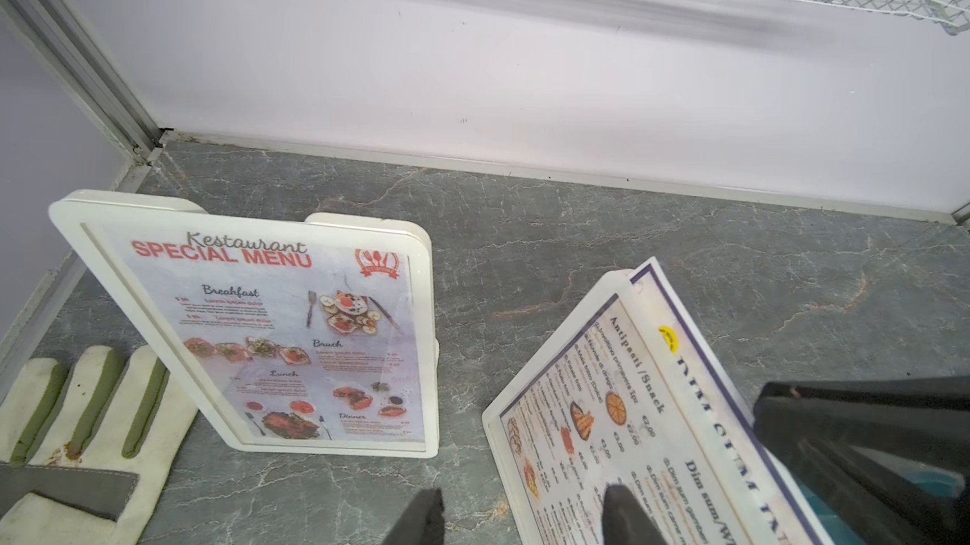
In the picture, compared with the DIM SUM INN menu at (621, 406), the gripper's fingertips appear lower.
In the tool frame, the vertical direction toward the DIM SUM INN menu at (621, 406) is down.
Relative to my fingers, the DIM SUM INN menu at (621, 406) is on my right.
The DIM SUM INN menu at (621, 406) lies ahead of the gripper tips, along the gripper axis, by 7.8 centimeters.
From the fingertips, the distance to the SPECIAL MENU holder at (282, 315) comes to 18.0 centimeters.
